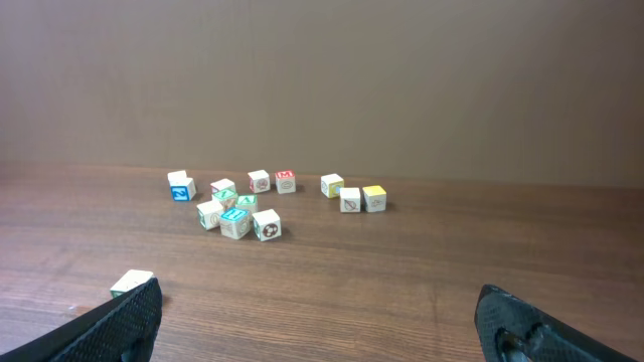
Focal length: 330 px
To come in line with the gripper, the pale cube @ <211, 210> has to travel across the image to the right.
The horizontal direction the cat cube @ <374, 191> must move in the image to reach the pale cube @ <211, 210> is left.
